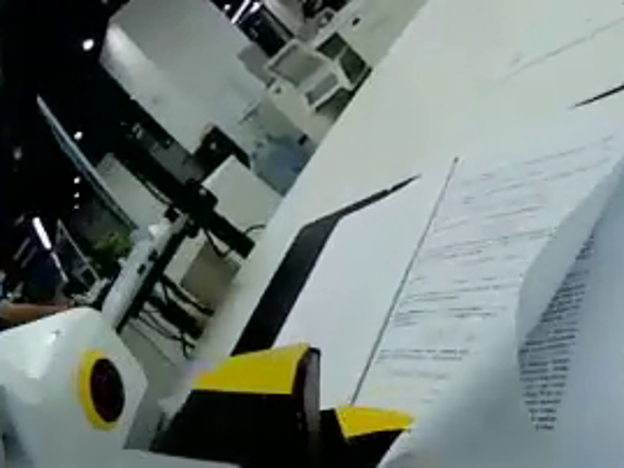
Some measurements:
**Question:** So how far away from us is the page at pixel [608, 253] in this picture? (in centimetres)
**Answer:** 18.0 cm.

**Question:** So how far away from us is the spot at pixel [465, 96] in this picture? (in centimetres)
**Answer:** 45.7 cm.

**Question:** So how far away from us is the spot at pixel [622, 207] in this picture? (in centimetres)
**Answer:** 18.8 cm.

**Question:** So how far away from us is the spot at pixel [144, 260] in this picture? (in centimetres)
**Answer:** 62.3 cm.

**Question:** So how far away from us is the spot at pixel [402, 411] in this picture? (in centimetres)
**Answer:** 23.5 cm.

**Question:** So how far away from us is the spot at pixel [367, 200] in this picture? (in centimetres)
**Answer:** 49.0 cm.

